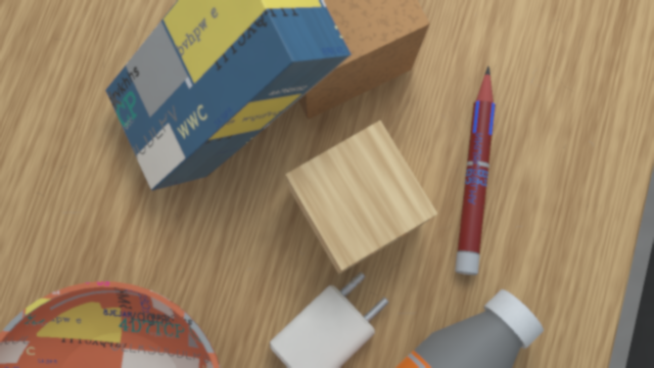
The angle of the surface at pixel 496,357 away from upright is 66 degrees.
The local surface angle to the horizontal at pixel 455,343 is 44 degrees.
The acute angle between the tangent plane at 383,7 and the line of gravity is 90 degrees.
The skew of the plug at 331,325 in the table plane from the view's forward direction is 44 degrees.
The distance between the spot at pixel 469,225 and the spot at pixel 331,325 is 95 mm.
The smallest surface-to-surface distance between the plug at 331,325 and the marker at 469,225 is 42 mm.
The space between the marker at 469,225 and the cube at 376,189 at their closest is 21 mm.
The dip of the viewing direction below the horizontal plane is 81 degrees.
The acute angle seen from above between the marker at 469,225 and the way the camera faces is 5 degrees.
